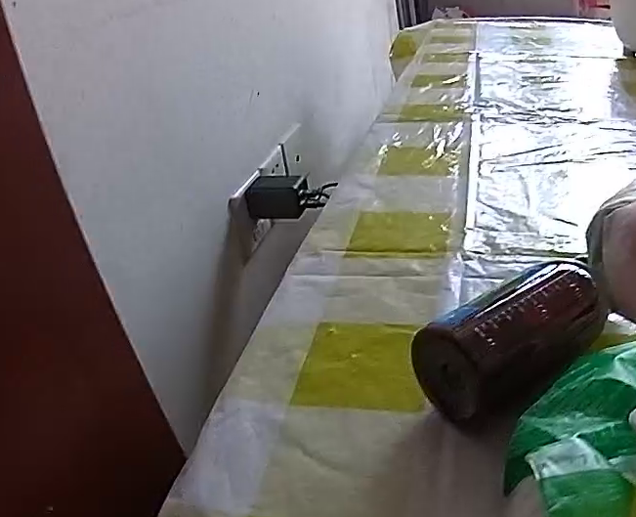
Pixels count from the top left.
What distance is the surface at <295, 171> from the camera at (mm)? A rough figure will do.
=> 894
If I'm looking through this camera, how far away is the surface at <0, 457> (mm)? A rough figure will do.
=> 178
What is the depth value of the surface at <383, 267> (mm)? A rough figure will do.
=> 325
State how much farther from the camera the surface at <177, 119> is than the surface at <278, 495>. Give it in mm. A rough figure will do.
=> 383
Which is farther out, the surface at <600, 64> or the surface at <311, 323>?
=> surface at <600, 64>
